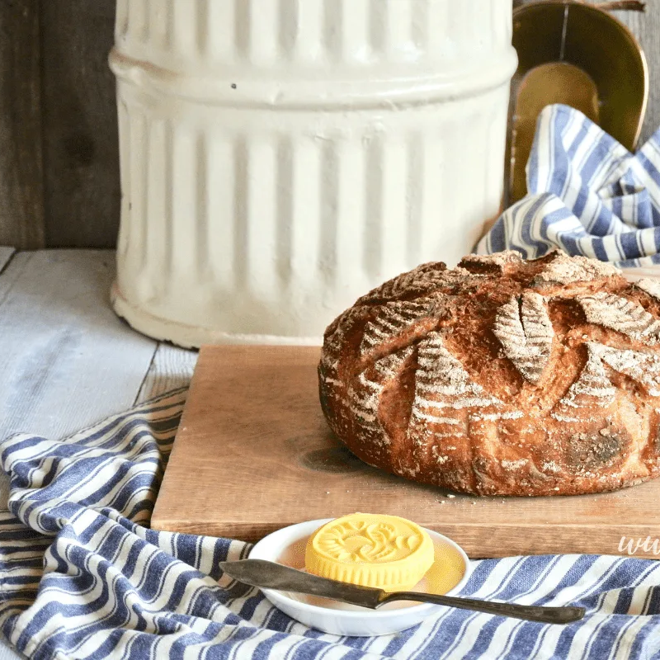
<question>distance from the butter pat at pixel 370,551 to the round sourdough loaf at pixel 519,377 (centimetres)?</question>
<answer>Just about 13.7 cm.</answer>
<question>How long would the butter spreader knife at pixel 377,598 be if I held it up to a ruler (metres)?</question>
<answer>0.182 m.</answer>
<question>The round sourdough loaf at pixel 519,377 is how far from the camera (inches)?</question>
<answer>Maybe 38.7 in.</answer>
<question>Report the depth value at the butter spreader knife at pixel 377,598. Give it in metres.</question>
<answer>Estimated at 0.884 m.</answer>
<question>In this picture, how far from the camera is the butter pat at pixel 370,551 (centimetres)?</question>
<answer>91.0 cm.</answer>
